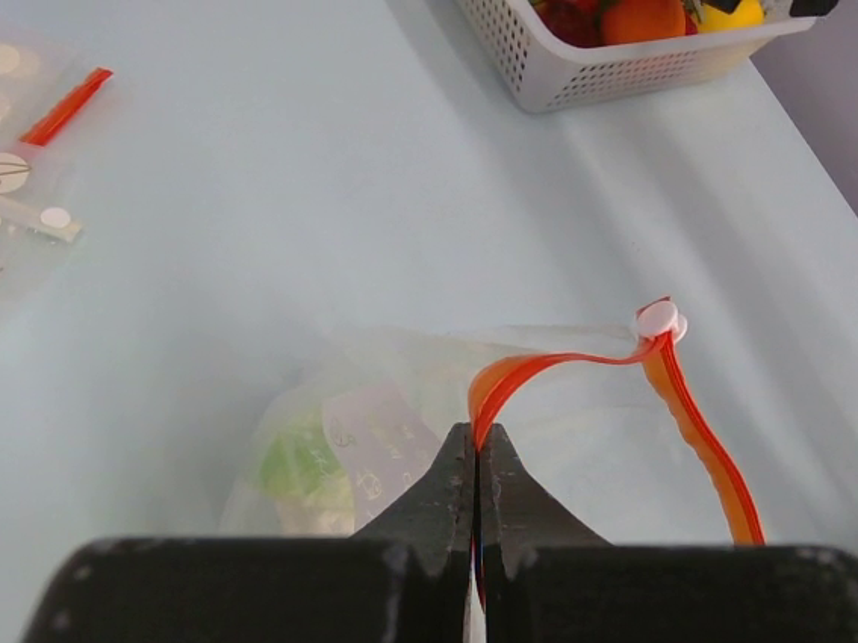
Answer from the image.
the white basket at (548,74) left-right relation to gripper ... Right
axial distance tip to the white basket at (548,74) ... 410 millimetres
